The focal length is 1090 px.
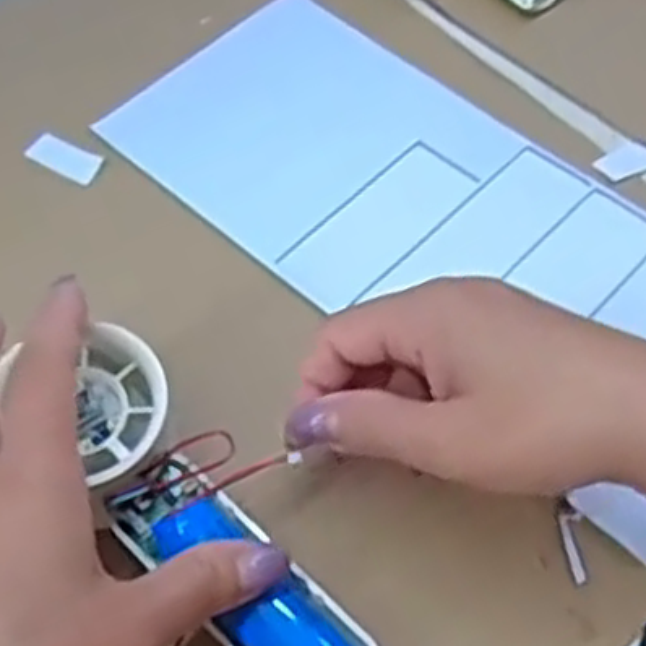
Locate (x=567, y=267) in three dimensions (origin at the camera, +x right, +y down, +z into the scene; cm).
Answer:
(10.0, -2.3, 44.0)

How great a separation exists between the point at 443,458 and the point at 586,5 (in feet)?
0.962

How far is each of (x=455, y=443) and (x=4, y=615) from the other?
0.130 metres

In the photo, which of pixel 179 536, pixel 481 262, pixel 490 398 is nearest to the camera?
pixel 490 398

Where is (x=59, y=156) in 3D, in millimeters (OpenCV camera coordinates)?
(-115, -73, 478)

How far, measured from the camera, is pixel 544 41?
51.4 cm

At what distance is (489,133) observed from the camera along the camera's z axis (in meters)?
0.477

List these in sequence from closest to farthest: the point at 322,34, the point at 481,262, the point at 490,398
the point at 490,398 < the point at 481,262 < the point at 322,34

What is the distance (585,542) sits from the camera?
0.378 meters

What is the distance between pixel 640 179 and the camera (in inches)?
18.19

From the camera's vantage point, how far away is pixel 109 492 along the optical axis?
1.158 ft

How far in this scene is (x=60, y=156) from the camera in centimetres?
47.9

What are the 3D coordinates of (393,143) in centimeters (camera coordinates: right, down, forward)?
(3.1, -7.9, 47.5)

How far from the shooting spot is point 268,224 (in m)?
0.455

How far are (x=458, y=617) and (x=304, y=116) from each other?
230 mm

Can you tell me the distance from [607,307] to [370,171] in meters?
0.117

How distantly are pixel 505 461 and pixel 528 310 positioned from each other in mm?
45

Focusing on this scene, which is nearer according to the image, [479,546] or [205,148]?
[479,546]

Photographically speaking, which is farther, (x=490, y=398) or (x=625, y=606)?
(x=625, y=606)

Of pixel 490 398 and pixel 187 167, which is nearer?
pixel 490 398

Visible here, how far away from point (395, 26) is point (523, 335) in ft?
0.848

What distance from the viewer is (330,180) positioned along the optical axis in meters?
0.466

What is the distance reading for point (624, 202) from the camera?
45.3 centimetres
